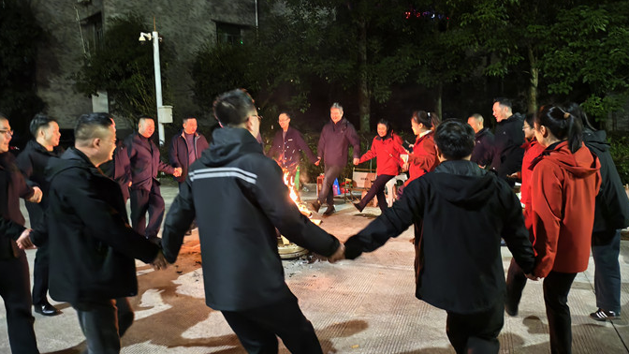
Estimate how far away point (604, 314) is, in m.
3.571
